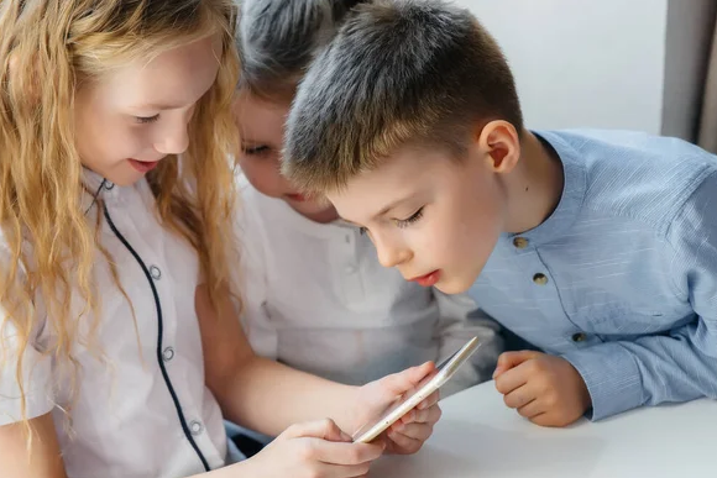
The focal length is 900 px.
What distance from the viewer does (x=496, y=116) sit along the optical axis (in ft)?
2.96

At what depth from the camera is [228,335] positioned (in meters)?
1.08

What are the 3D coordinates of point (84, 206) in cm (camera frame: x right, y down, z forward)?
(-27, -3, 90)

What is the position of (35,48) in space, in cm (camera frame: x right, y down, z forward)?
(-29, -17, 80)

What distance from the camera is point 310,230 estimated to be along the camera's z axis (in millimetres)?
1156

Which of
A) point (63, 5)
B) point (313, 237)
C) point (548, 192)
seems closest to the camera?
point (63, 5)

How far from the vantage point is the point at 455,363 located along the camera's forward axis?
0.80 m

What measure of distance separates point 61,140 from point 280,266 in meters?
0.39

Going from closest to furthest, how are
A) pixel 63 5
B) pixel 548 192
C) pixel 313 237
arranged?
pixel 63 5
pixel 548 192
pixel 313 237

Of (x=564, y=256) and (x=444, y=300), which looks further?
(x=444, y=300)

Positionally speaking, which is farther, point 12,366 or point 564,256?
point 564,256

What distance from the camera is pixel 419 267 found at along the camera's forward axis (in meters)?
0.90

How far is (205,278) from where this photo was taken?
104 centimetres

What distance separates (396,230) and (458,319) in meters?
0.37

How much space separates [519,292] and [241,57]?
0.43m

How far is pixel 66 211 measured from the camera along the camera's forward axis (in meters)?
0.84

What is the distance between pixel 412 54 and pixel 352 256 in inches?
14.1

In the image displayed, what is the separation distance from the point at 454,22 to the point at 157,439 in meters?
0.53

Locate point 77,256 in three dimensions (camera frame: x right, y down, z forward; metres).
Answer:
(-0.27, 0.02, 0.87)

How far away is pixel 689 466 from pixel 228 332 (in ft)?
1.75

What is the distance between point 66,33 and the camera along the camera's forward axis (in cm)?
80

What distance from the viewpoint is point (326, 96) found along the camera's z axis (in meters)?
0.86
